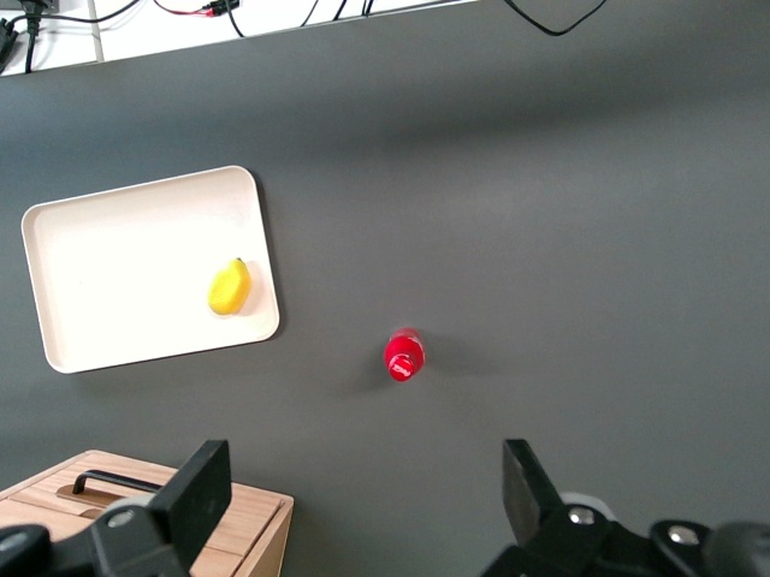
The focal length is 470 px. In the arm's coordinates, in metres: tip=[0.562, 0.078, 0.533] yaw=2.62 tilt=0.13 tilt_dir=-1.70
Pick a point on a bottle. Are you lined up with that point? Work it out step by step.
Bottle: at (404, 351)
Going straight down, the gripper lands at: (403, 320)
Gap right in the image ≈ 0.004 m
Gap up in the image ≈ -0.027 m
Image right, in the arm's axes = (cos(yaw), sin(yaw)) = (cos(2.62), sin(2.62)) = (-0.867, 0.498)
Image up, in the arm's axes = (-sin(yaw), cos(yaw)) = (-0.498, -0.867)
Move = gap right * image right + gap up * image up = 0.004 * (-0.867, 0.498) + (-0.027) * (-0.498, -0.867) = (0.010, 0.025) m
New position = tip + move = (0.562, 0.078) + (0.010, 0.025) = (0.572, 0.103) m
Distance to move = sqrt(0.010^2 + 0.025^2) = 0.027 m
Lined up (within 0.02 m)? 0.027 >= 0.02, so no
